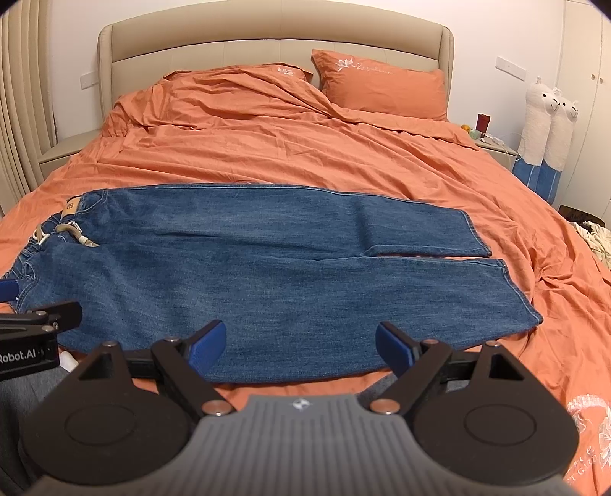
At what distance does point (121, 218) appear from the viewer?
18.71 inches

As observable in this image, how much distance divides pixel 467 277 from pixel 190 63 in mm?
1422

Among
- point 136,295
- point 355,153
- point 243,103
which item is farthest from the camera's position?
point 243,103

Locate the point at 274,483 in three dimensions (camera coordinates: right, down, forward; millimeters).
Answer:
(-5, 37, 35)

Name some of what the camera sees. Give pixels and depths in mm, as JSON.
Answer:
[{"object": "rumpled orange duvet", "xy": [305, 152], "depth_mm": 714}, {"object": "orange pillow", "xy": [385, 86], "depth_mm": 1052}, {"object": "beige padded headboard", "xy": [267, 42], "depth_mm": 1074}, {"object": "nightstand", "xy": [492, 147], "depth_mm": 1290}]

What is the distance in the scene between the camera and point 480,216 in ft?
1.834

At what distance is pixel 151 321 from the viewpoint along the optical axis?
31.8 cm

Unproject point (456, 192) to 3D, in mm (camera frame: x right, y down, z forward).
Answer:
(370, -155, 604)

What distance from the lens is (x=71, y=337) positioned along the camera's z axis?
10.37 inches

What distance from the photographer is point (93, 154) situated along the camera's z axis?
743mm

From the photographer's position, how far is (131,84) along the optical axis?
3.474ft

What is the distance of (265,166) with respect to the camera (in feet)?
2.141

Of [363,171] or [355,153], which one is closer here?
[363,171]

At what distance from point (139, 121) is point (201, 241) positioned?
2.756 ft

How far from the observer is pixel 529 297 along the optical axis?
0.366 m

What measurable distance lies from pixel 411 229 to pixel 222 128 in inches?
28.38

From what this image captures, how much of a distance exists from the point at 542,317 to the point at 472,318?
0.470 feet

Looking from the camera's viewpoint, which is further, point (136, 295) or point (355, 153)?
point (355, 153)
